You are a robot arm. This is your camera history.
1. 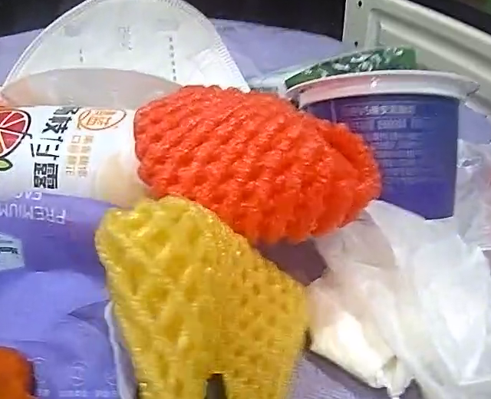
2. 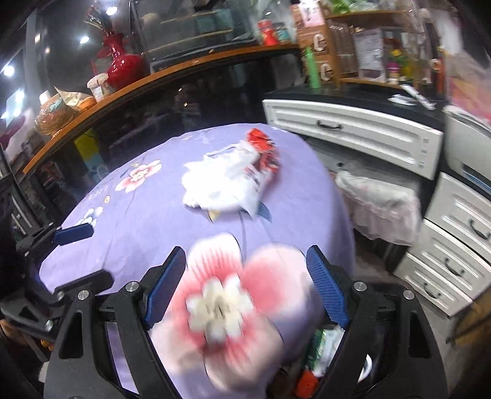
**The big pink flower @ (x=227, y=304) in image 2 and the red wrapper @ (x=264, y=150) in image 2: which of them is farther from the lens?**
the red wrapper

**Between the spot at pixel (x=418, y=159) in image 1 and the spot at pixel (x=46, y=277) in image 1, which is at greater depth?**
the spot at pixel (x=418, y=159) in image 1

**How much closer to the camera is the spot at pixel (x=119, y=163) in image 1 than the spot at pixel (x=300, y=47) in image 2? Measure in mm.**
515 mm

